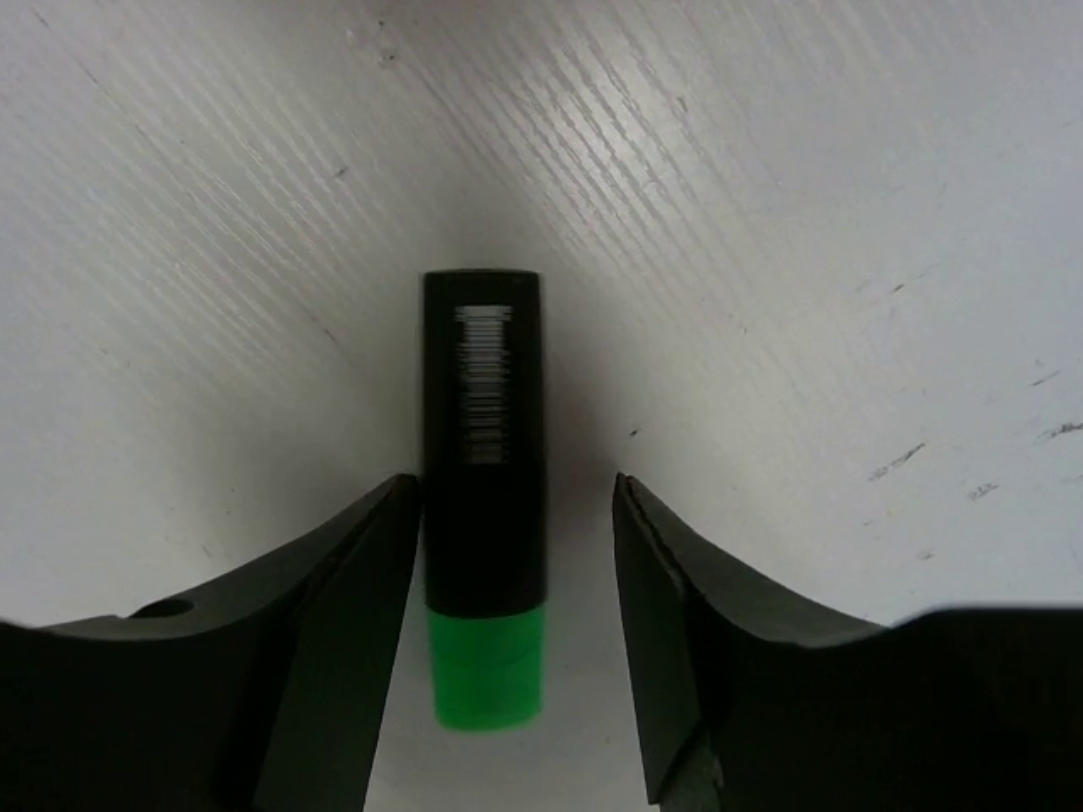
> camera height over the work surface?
13.9 cm
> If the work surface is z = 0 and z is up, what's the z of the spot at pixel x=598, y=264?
0.0 cm
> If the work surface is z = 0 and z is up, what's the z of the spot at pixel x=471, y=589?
1.5 cm
